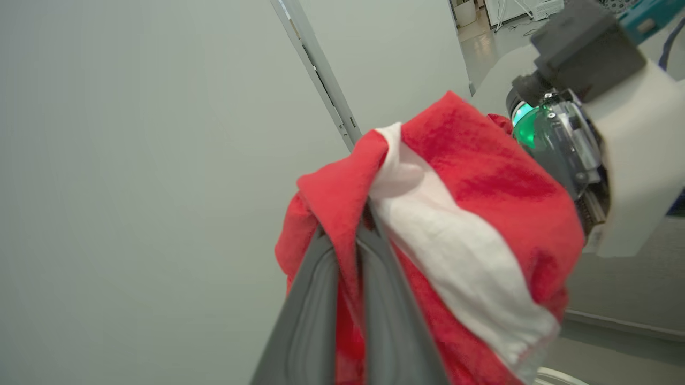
The photo places the surface at (122, 318) at a depth of 42.0 cm.
Of the surface at (186, 275) and the surface at (74, 283), the shallower in depth is the surface at (74, 283).
The direct distance between the surface at (118, 61) and the surface at (74, 283) works out to 36.4 cm.
In camera coordinates, the surface at (118, 61) has a depth of 41.5 cm.
